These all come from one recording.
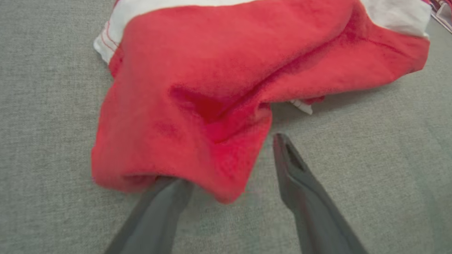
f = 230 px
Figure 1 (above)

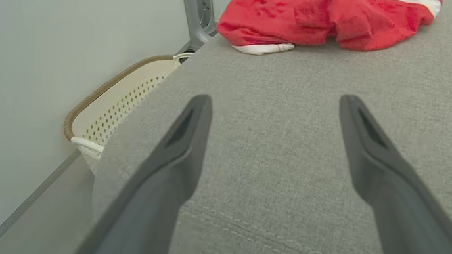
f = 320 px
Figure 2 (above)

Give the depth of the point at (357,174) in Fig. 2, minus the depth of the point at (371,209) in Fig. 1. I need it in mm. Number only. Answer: -70
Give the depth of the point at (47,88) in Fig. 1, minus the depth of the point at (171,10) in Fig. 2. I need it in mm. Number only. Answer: -699
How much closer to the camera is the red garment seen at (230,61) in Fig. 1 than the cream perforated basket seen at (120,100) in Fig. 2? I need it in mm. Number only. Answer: 601
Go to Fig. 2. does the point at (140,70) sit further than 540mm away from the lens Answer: yes
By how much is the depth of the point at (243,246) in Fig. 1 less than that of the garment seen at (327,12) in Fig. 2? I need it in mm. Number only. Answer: 178
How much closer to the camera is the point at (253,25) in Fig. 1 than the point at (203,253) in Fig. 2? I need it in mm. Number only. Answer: 134
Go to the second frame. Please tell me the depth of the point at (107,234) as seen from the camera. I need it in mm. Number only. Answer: 68
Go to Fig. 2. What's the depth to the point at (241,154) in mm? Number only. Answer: 259
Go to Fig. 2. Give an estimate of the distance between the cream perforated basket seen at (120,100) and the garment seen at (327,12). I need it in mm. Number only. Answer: 515
